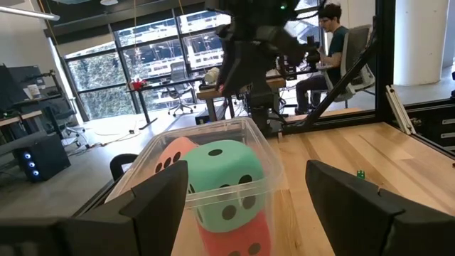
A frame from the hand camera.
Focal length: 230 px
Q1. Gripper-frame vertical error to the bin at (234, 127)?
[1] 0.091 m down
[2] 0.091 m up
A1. [1]

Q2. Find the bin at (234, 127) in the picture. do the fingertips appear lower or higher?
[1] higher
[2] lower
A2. [2]

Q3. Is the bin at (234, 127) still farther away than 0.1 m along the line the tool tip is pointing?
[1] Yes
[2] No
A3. [1]

